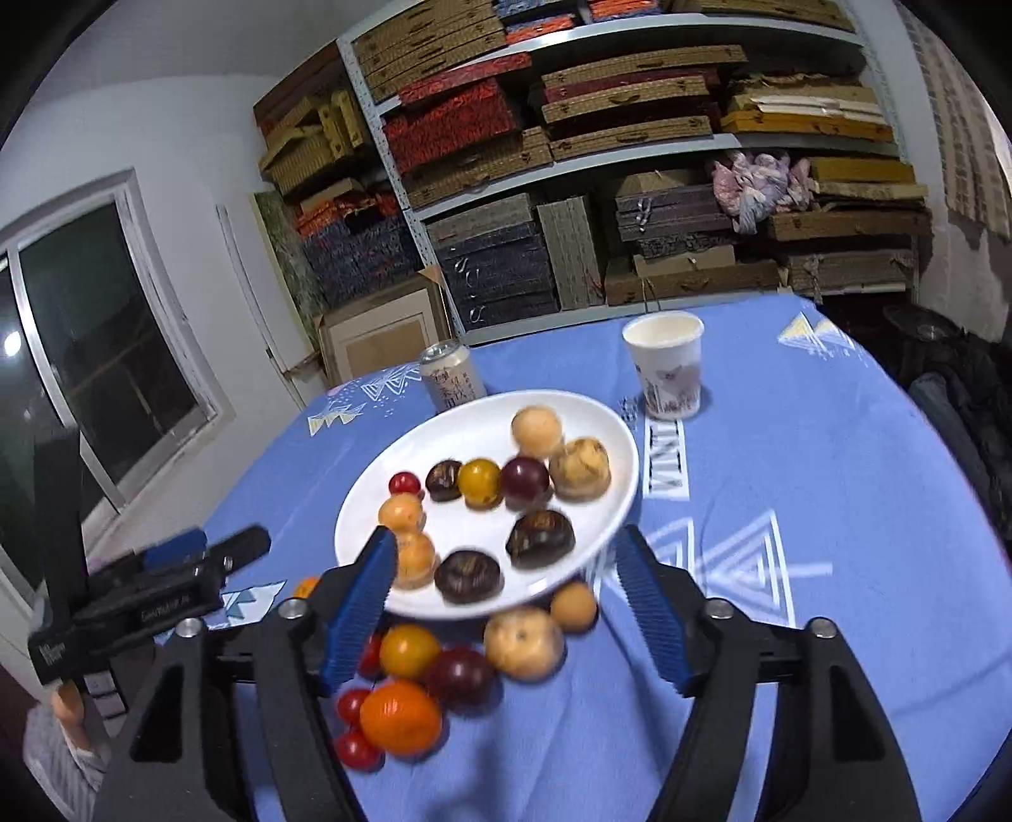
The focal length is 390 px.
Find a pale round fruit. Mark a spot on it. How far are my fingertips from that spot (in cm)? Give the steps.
Where the fingertips would meet: at (511, 539), depth ≈ 12.9 cm
Pale round fruit: at (536, 426), depth ≈ 33.3 cm
Ahead = object depth − fingertip depth = 33.3 − 12.9 = 20.4 cm
Right of the fingertips ≈ 2.3 cm
Down from the fingertips ≈ -4.1 cm
Total distance = √(ahead² + right² + down²) = √(20.4² + 2.3² + (-4.1)²) = 20.9 cm
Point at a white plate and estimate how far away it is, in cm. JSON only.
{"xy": [475, 429], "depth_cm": 40.6}
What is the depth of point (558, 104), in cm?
88.2
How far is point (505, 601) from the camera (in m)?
0.203
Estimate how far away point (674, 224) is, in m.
1.039
